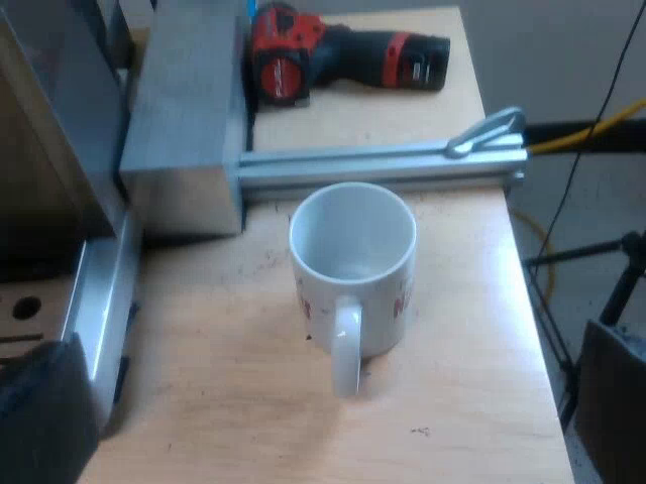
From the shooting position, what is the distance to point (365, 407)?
1.360 feet

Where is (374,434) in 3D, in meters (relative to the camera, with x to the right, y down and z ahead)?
(0.028, 0.118, 0.403)

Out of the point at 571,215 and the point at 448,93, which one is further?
the point at 571,215

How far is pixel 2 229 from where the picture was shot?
1.444 feet

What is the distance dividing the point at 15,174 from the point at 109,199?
0.062 meters

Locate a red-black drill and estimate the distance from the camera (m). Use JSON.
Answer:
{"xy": [343, 55], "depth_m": 0.599}

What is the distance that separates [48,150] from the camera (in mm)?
388

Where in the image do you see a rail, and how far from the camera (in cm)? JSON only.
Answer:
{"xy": [384, 161], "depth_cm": 51.3}

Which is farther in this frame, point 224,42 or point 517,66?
point 517,66

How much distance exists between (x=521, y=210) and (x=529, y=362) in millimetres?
1181

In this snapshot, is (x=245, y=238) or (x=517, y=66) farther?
(x=517, y=66)

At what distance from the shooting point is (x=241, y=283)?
0.483 meters

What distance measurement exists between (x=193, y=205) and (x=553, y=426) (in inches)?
11.87

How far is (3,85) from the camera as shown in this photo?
349mm

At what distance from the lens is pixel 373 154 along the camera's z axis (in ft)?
1.707

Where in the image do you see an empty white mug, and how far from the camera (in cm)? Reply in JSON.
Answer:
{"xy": [353, 262], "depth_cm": 45.3}

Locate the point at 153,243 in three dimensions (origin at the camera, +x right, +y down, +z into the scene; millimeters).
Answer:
(-147, -8, 512)

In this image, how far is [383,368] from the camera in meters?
0.431

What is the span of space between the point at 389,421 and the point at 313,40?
1.198 ft

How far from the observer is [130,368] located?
0.445 metres
